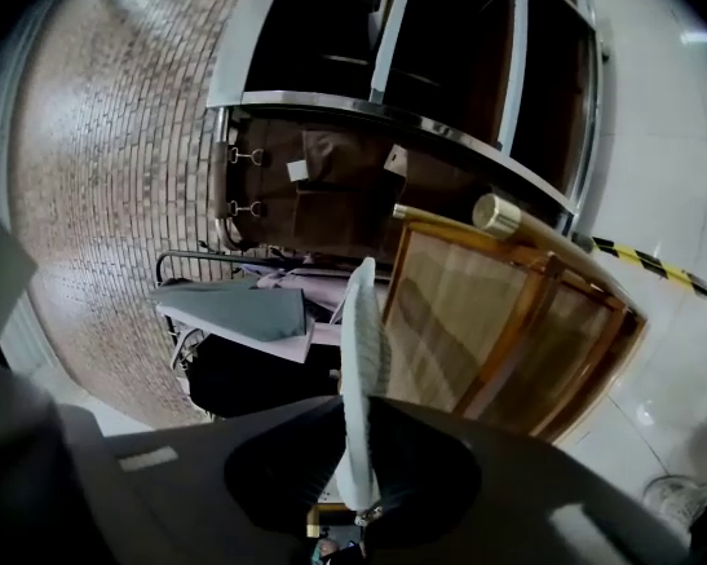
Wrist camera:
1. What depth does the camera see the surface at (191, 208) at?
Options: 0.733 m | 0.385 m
0.733 m
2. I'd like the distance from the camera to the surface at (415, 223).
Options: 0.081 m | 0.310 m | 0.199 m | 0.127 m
0.310 m
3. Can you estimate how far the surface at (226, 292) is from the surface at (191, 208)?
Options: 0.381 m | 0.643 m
0.643 m
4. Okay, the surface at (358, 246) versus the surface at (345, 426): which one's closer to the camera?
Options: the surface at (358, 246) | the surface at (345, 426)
the surface at (345, 426)
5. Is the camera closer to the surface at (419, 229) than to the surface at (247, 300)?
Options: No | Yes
Yes
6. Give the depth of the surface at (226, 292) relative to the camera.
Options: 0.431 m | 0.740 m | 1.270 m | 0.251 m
0.431 m
